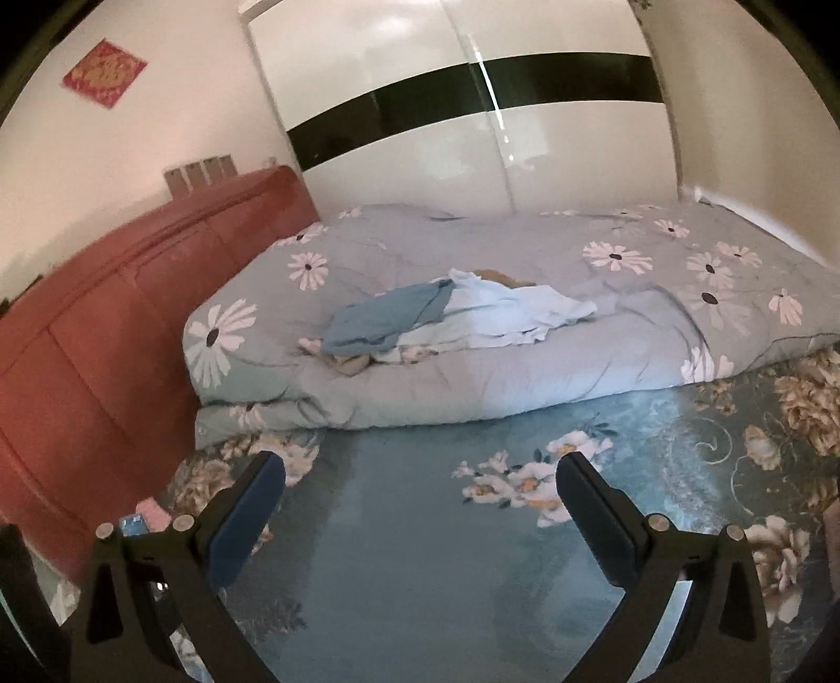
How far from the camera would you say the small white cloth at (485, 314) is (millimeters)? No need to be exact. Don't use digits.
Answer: six hundred twenty-five millimetres
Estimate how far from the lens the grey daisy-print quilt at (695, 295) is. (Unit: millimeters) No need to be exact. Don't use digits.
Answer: four hundred eighty-three millimetres
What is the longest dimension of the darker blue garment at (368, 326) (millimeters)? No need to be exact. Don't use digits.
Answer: two hundred sixty-two millimetres
